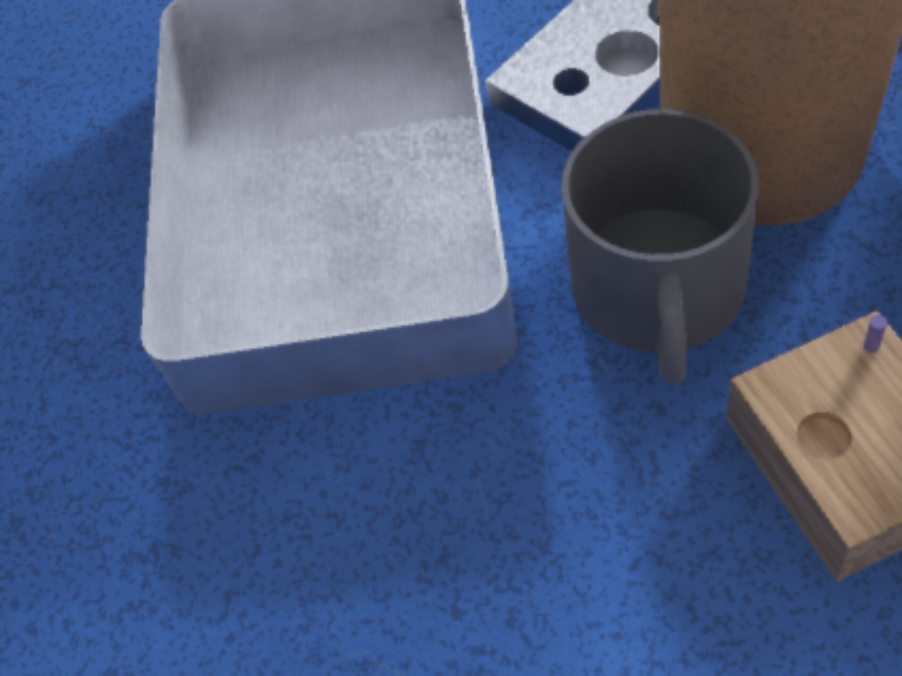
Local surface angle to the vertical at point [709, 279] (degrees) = 0 degrees
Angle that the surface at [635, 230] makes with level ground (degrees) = 0 degrees
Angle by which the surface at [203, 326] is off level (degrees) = 0 degrees
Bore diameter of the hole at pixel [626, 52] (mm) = 34 mm
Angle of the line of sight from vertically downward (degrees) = 32 degrees
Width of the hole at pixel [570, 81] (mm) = 20 mm
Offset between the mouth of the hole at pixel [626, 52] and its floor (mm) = 14 mm
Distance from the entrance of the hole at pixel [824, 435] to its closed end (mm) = 6 mm
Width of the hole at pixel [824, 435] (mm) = 21 mm
